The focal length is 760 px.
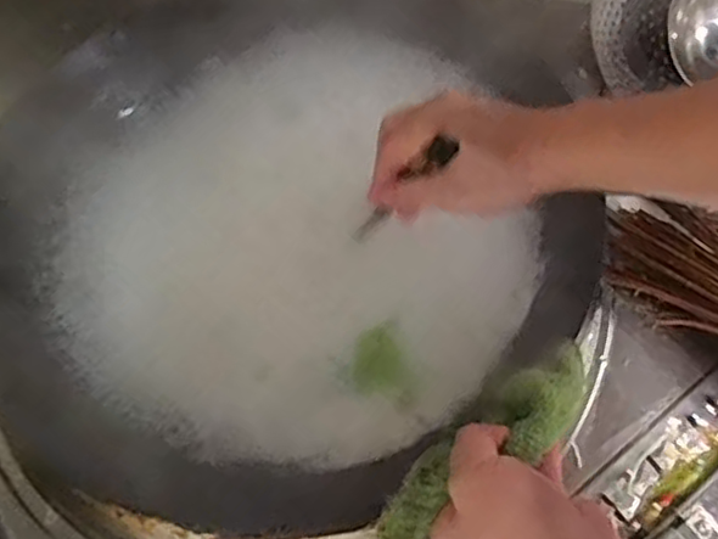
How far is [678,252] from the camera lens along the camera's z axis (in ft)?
2.05

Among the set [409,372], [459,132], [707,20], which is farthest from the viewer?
[707,20]

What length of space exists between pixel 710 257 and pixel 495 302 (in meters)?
0.21

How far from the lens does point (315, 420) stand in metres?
0.54

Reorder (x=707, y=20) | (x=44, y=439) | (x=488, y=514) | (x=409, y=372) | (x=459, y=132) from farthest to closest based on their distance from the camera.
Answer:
(x=707, y=20), (x=409, y=372), (x=44, y=439), (x=459, y=132), (x=488, y=514)

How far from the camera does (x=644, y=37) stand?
0.72 meters

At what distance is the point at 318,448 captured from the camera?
0.53m

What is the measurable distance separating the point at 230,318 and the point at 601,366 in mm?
313

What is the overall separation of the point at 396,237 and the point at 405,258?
0.02 m

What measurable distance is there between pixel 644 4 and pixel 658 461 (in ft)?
1.47

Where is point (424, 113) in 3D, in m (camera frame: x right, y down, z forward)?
(0.040, -0.094, 0.450)

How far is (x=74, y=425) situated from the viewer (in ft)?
1.61

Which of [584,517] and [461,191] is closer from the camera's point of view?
[584,517]

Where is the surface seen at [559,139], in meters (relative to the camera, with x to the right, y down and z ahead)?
(0.112, -0.073, 0.408)

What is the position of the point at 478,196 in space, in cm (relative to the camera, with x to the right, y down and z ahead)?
(7.1, -4.3, 44.0)

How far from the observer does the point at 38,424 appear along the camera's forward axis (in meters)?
0.49

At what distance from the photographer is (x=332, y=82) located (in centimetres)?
63.1

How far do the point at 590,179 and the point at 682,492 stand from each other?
32.5 centimetres

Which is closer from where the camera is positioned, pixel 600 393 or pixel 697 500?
pixel 697 500

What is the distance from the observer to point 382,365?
0.54 metres

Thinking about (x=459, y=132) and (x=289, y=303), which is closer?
(x=459, y=132)

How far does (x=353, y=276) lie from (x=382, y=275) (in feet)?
0.07

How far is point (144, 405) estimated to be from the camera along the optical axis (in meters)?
0.55
